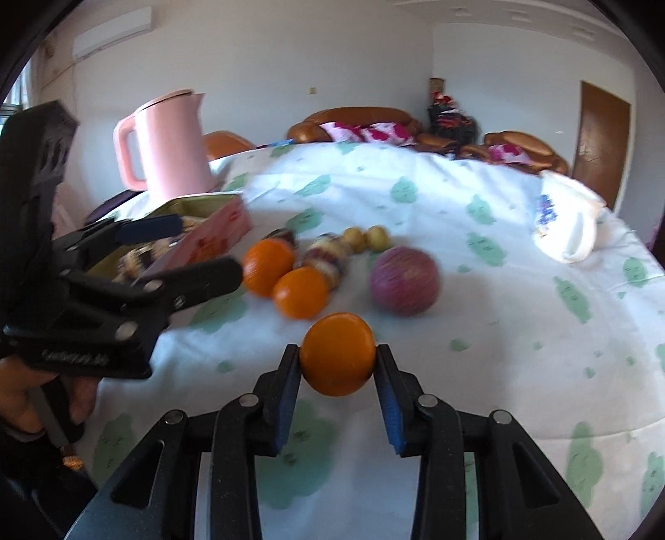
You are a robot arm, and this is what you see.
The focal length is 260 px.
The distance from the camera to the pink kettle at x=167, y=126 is 30.1 cm.
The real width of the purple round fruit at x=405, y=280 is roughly 4.8 cm.
